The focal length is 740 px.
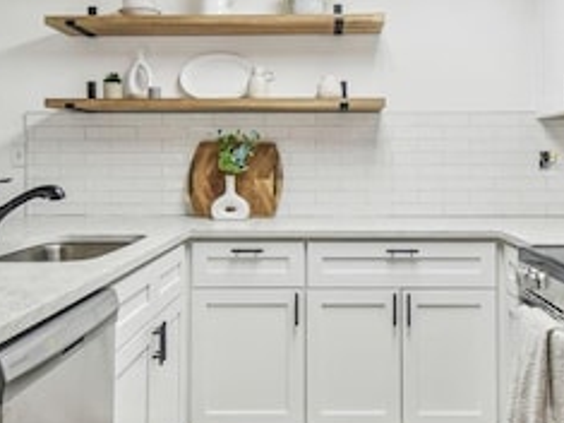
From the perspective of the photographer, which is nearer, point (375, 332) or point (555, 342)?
point (555, 342)

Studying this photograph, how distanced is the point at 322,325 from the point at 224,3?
153 cm

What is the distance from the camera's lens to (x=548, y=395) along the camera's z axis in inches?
73.4

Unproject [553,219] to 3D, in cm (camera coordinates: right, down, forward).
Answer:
(127, 3, 338)

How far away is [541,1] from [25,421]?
9.84ft

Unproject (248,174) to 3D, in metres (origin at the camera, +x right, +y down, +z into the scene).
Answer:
(-0.15, -0.19, 3.58)

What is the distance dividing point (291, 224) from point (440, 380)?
882 millimetres

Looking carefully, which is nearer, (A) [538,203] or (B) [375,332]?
(B) [375,332]

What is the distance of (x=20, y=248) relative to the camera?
2567 mm

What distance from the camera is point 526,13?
3.52 m

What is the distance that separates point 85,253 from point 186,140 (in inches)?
36.4

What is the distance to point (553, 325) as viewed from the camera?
189 centimetres

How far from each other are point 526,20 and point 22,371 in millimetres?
3000

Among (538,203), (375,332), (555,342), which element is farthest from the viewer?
(538,203)

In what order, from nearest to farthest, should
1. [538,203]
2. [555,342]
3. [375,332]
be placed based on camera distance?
[555,342]
[375,332]
[538,203]

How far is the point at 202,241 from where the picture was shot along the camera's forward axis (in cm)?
305

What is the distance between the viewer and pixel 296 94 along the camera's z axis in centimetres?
362

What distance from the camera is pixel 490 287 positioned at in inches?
116

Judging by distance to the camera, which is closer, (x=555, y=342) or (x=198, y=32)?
(x=555, y=342)

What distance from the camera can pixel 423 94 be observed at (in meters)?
3.59

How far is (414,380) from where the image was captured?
2.99m

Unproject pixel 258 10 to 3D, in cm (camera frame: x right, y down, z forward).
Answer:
(-11, -99, 361)

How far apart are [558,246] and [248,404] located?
1395 millimetres
